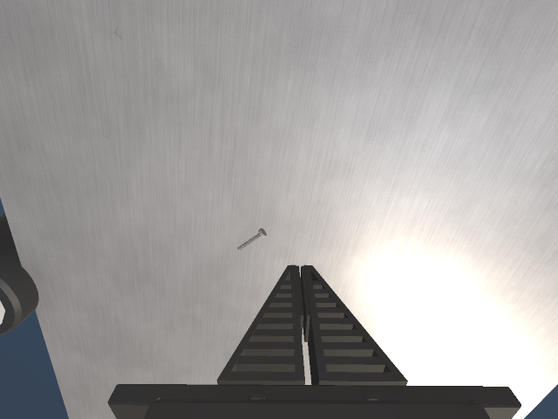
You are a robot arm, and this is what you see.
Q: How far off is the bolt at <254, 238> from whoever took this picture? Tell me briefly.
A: Roughly 202 mm from the viewpoint.
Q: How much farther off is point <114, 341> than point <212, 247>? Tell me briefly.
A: 49 mm more distance.
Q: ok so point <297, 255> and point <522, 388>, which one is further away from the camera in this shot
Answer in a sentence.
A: Point <522, 388>, it's more distant.
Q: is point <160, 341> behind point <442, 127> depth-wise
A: Yes.
